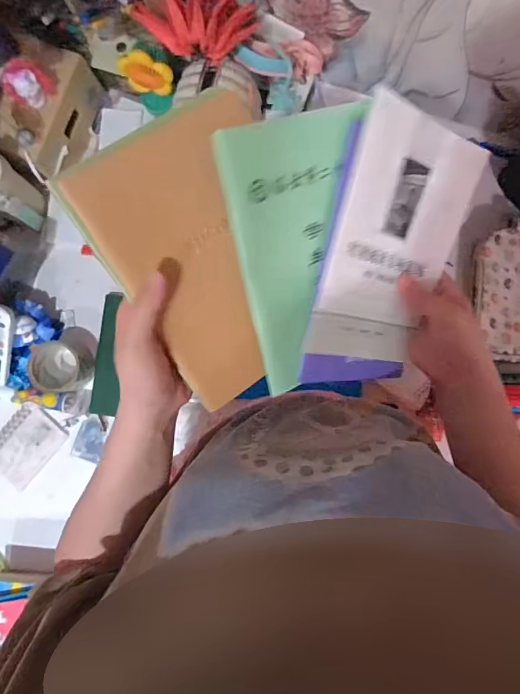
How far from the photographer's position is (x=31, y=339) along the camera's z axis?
709mm

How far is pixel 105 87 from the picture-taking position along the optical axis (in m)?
0.735

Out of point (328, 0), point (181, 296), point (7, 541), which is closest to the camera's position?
point (181, 296)

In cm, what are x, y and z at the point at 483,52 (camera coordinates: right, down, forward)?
(30.6, -40.4, 57.0)

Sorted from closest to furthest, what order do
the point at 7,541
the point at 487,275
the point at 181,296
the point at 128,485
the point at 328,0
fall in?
1. the point at 181,296
2. the point at 128,485
3. the point at 328,0
4. the point at 487,275
5. the point at 7,541

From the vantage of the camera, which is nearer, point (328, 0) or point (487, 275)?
point (328, 0)

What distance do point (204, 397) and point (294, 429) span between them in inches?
3.76

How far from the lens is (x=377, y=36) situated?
0.605 m

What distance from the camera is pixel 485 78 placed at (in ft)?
1.983

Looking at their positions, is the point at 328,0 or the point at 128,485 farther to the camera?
the point at 328,0

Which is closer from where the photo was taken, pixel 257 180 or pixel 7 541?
pixel 257 180

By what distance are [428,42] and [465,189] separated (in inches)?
13.84

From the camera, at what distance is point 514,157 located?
681 millimetres

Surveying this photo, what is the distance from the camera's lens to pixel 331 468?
0.983 feet

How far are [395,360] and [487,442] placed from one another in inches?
4.52

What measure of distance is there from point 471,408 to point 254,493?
241 millimetres

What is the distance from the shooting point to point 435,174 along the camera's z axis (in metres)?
0.363

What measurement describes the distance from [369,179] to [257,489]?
25.2 centimetres

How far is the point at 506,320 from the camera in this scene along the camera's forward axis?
0.651 metres

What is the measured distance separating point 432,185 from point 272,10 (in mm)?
468

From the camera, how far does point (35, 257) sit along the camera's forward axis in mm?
744

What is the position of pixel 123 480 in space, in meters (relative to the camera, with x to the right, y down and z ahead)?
(-0.117, 0.115, 0.357)

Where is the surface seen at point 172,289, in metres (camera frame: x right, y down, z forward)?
(-0.067, -0.044, 0.315)
